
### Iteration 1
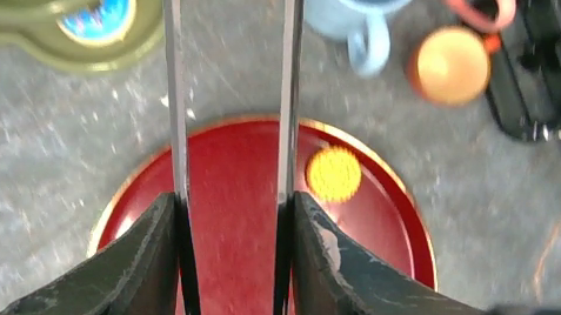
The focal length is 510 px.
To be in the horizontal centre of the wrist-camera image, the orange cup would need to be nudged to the left.

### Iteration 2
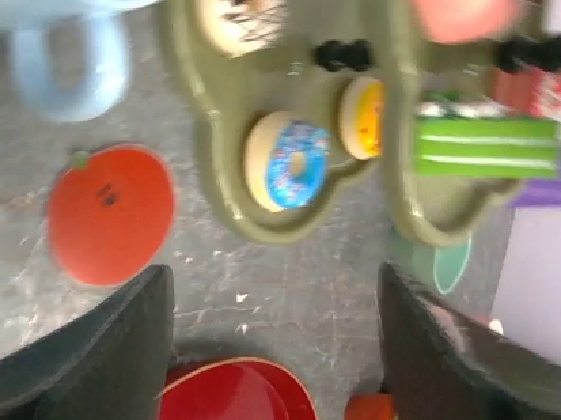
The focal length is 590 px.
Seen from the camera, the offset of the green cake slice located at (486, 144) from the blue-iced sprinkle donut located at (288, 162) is 101 mm to the right, 3 mm up and 95 mm back.
